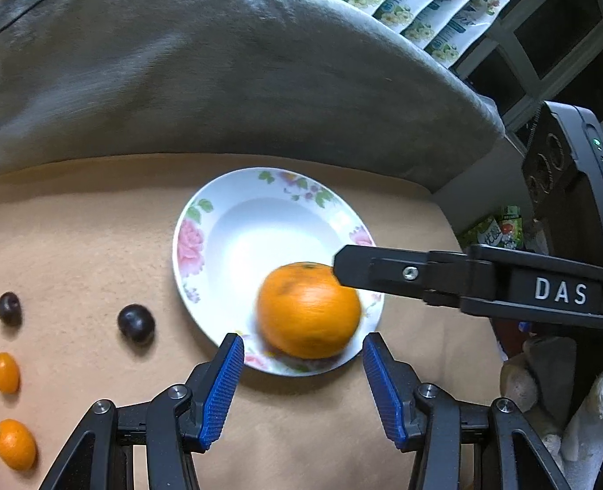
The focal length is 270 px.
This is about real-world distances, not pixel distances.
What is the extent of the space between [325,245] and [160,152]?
0.165 meters

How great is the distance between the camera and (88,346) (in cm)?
12.3

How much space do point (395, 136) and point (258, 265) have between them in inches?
8.24

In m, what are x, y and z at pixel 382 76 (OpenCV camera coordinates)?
(0.070, -0.152, 0.198)

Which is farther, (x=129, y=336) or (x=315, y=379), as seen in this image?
(x=315, y=379)

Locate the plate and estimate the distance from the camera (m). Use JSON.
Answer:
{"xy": [244, 240], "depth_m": 0.208}

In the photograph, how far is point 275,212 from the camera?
22.8 cm

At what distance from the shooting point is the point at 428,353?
0.243 metres

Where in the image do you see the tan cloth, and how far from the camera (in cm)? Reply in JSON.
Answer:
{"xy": [89, 249], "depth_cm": 15.1}

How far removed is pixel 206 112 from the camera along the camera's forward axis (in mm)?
177

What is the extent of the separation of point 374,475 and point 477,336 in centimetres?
24.5

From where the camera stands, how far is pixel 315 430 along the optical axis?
15.8 centimetres

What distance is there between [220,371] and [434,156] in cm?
36.1

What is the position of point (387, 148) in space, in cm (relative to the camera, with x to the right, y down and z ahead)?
(10.0, -11.6, 29.3)

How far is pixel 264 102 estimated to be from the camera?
0.193 m

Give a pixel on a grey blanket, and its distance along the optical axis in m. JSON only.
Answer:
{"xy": [222, 76], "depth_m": 0.155}

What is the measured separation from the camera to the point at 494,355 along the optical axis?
0.304 meters

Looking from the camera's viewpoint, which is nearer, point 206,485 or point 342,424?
point 206,485

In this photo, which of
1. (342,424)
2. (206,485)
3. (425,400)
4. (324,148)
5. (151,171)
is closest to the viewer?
(425,400)

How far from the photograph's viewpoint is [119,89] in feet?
0.408
